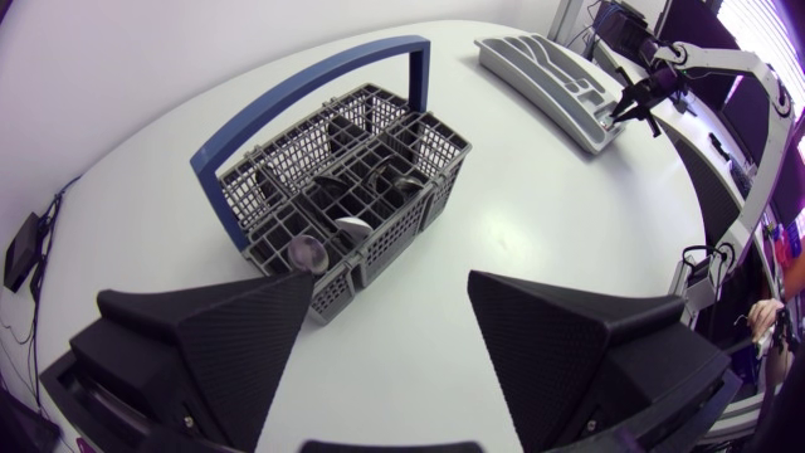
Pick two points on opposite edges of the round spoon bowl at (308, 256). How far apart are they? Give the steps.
Physical size ≈ 2.7 cm
Opposite edges: (288, 249), (327, 258)
Apparent size = √((327 - 288)² + (258 - 249)²) = 40 px
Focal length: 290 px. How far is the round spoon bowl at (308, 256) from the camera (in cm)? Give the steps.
Depth = focal length · physical size / apparent size = 290 · 2.7 / 40 = 19.6 cm
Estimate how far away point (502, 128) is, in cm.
46.4
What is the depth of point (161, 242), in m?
0.313
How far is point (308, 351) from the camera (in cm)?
26.6
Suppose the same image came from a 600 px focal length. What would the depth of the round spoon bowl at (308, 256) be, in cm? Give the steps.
Depth = focal length · physical size / apparent size = 600 · 2.7 / 40 = 40.5 cm
